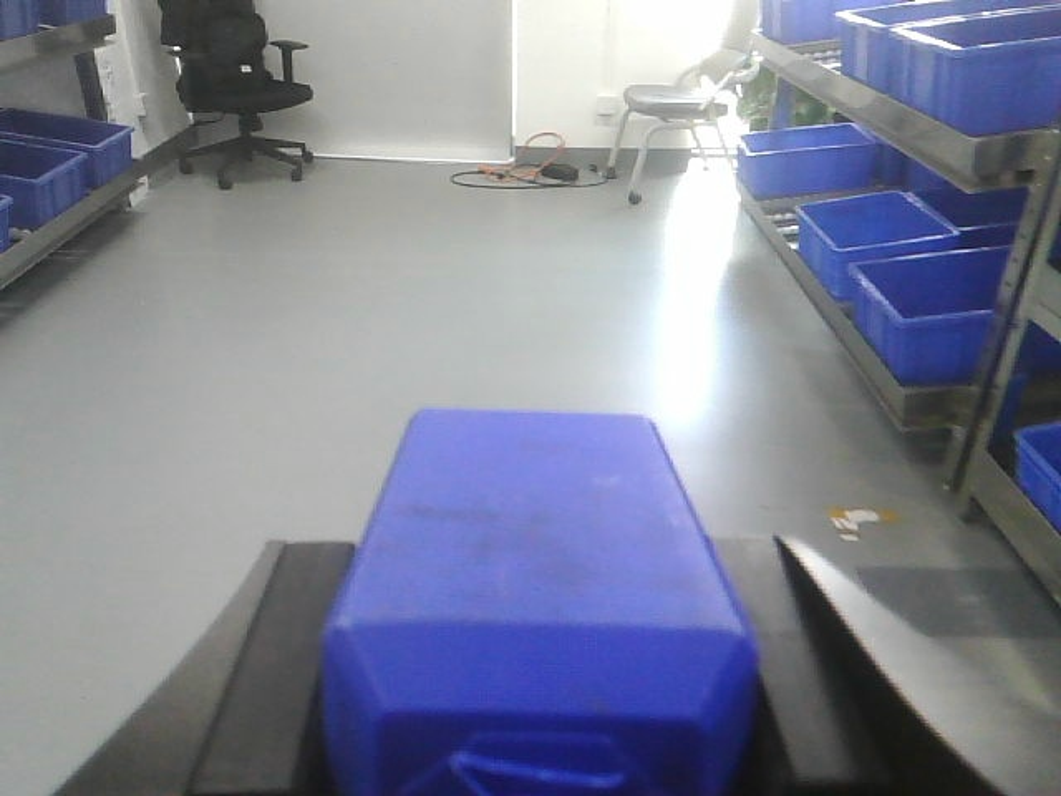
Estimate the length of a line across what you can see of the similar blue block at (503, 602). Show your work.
Real span ≈ 3.9 cm
Edges: (335, 602), (738, 602)
Span in pixels = 738 − 335 = 403 px
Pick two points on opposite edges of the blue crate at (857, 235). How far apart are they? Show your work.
Real span ≈ 34.8 cm
Edges: (807, 261), (922, 203)
Span in pixels = √((922 − 807)² + (261 − 203)²) = 129 px
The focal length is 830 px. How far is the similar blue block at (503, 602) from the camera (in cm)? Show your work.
Distance = focal length × real span ÷ span in pixels = 830 × 3.9 ÷ 403 = 8.0 cm
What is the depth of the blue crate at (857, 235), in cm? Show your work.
Distance = focal length × real span ÷ span in pixels = 830 × 34.8 ÷ 129 = 223.9 cm
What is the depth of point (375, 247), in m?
3.094
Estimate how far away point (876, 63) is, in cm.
198.3
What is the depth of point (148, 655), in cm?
137.1
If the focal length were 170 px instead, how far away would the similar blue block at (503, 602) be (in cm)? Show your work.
Distance = focal length × real span ÷ span in pixels = 170 × 3.9 ÷ 403 = 1.6 cm
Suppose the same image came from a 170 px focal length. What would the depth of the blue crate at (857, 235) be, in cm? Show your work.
Distance = focal length × real span ÷ span in pixels = 170 × 34.8 ÷ 129 = 45.9 cm
